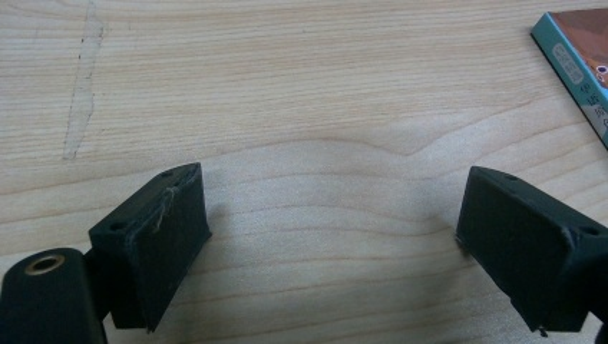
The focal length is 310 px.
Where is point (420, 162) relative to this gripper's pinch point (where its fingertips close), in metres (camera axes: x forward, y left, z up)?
(0.000, -0.032, 0.010)

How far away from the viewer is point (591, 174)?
11.0 cm

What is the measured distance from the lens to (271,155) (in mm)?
114

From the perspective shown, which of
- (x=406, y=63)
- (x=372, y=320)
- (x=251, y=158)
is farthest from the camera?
(x=406, y=63)

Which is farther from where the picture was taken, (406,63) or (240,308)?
(406,63)

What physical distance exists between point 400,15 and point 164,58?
111mm

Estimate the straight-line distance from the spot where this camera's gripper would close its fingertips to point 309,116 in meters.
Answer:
0.031

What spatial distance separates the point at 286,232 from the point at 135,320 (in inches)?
1.91

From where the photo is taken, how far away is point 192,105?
124 millimetres

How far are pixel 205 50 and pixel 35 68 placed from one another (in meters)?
0.073

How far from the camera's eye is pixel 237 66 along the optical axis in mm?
133

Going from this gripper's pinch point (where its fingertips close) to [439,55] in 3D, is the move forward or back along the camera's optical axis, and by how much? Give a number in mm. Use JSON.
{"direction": "forward", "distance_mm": 24}

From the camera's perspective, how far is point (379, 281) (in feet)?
0.308

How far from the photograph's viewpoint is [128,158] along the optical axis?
11.3 cm

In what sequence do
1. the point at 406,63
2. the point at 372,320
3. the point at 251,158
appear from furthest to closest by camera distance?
the point at 406,63 > the point at 251,158 > the point at 372,320

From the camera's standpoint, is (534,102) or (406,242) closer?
(406,242)

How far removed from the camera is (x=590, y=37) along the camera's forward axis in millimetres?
128

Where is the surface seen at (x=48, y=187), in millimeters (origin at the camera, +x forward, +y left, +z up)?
(108, 89, -5)

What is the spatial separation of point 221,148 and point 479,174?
84 millimetres

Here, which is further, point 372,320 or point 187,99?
point 187,99

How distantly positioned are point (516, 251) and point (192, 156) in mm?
101

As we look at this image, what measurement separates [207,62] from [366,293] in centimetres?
11.1

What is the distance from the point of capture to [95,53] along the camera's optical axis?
0.137 metres

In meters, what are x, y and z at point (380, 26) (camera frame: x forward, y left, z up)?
(0.144, -0.036, 0.068)

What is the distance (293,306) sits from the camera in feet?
0.298

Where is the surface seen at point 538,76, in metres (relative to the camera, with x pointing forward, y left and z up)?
(0.131, -0.100, 0.040)

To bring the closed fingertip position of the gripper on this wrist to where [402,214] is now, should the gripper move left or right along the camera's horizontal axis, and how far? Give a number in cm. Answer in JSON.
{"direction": "right", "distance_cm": 2.2}
